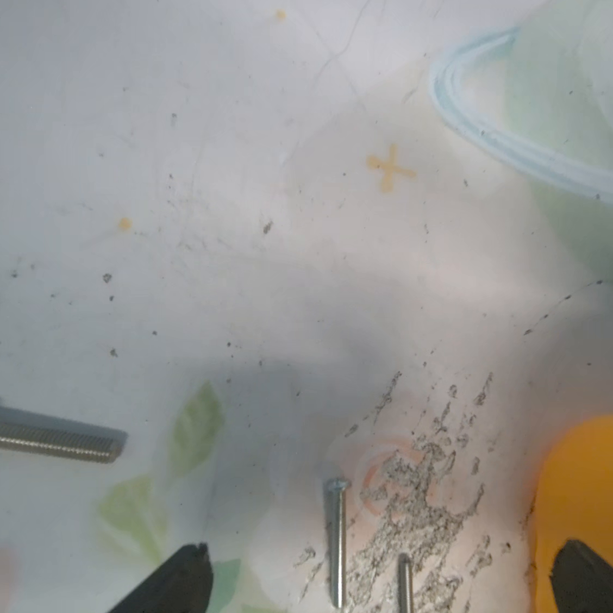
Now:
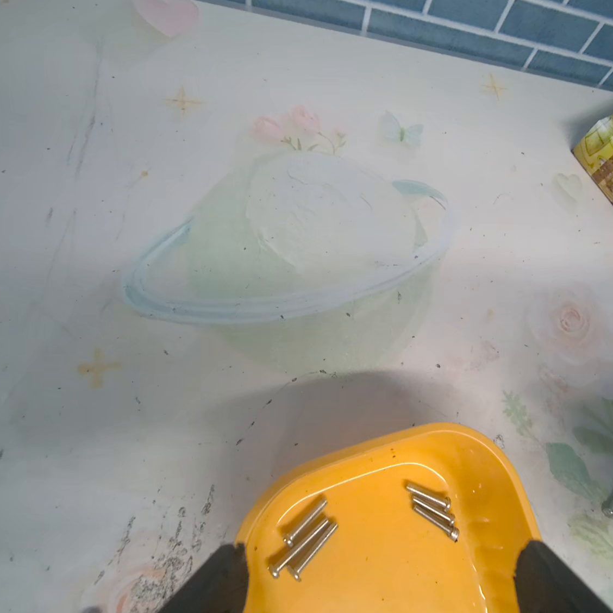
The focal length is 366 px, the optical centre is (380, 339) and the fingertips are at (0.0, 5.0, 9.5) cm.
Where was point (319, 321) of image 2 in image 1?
out of view
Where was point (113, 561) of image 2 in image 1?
[370, 417]
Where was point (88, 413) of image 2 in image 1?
[370, 221]
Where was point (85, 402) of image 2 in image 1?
[369, 206]
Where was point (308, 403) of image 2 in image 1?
[610, 318]
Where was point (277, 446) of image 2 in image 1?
[569, 358]
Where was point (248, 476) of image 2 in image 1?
[532, 380]
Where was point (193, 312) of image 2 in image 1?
[502, 146]
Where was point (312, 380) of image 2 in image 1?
out of view
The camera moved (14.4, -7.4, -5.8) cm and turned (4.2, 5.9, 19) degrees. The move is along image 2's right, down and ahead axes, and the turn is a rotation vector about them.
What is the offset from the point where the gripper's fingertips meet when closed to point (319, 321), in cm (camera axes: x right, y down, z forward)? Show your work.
Same point in image 1: out of view, so can't triangulate
Estimated depth ~ 28.1 cm
Right of the camera ~ -4.7 cm
Down from the camera ~ -1.2 cm
From the fingertips = (right, down, depth) - fingertips = (-4.7, -1.2, 28.1) - (0.0, 5.0, 9.5) = (-4.7, -6.2, 18.6) cm
Between the fingers? no
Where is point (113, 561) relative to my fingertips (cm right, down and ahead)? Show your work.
Same point in image 1: (370, 417)
Lens distortion: small
With the camera's turn undone = (370, 417) rotated by (-4.2, -5.9, -19) degrees = (363, 451)
Shift in x = 363 - 113 = 250 px
Pixels from centre = 363 - 380 = -17 px
Depth = (focal length * move right - pixels from centre * move ahead) / shift = (366 * 14.4 - (-17) * (-5.8)) / 250 = (5270.4 - 98.6) / 250 = 5171.8 / 250 = 20.7 cm
Right of the camera ~ -15.1 cm
Down from the camera ~ 11.7 cm
From the fingertips = (right, down, depth) - fingertips = (-15.1, 11.7, 20.7) - (0.0, 5.0, 9.5) = (-15.1, 6.7, 11.2) cm
Between the fingers? no
